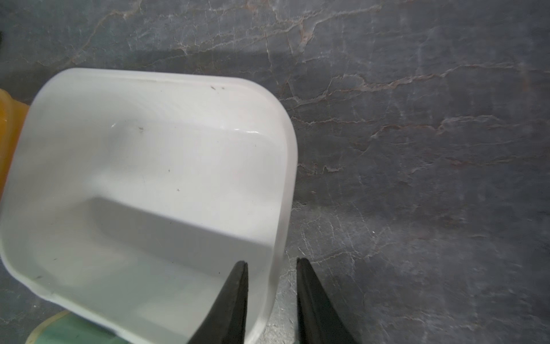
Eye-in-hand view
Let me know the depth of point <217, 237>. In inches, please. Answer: approx. 7.2 in
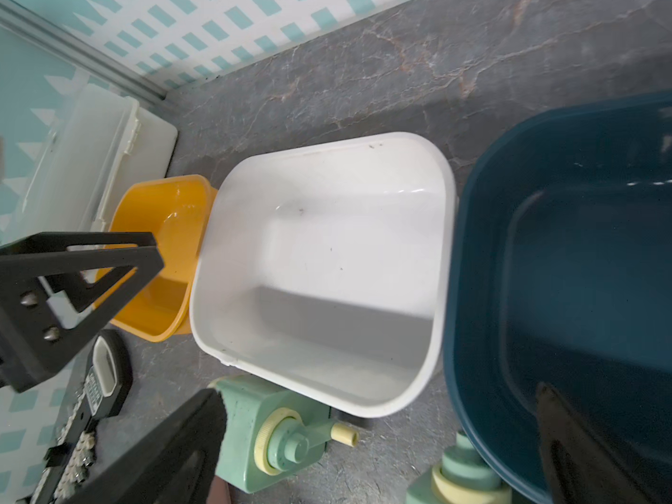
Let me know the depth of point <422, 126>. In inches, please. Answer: approx. 10.7 in
